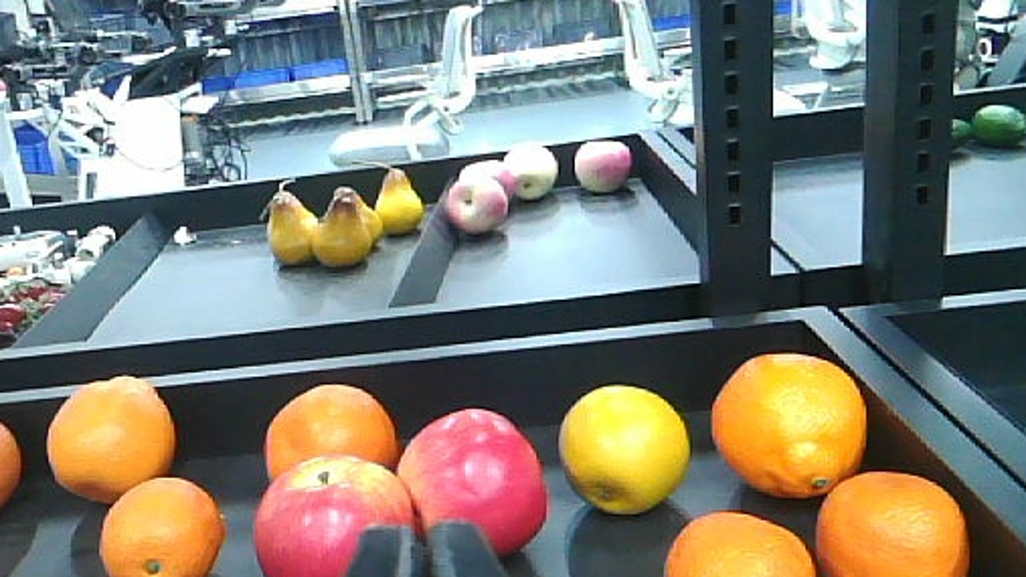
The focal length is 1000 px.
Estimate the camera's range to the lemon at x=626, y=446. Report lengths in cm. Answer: about 63.1 centimeters
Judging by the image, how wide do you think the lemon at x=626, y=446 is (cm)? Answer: about 8.2 centimeters
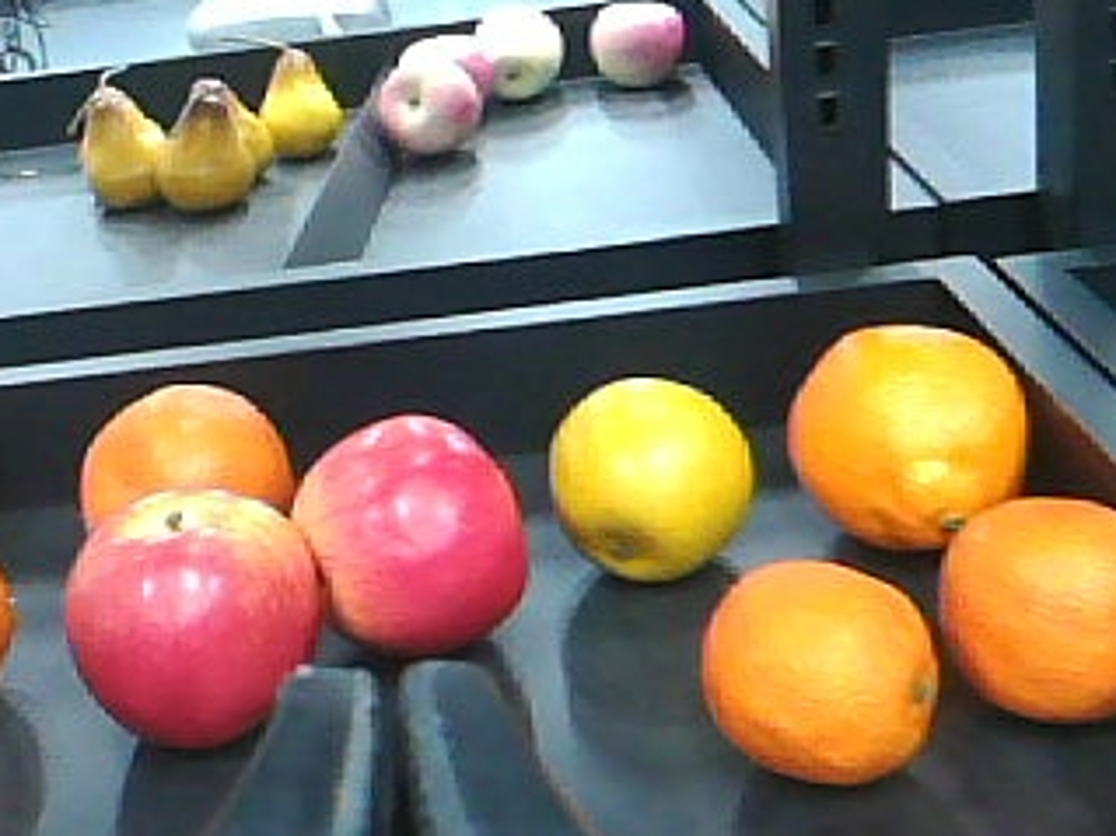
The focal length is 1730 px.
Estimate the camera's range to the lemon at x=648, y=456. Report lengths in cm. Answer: about 69.4 centimeters
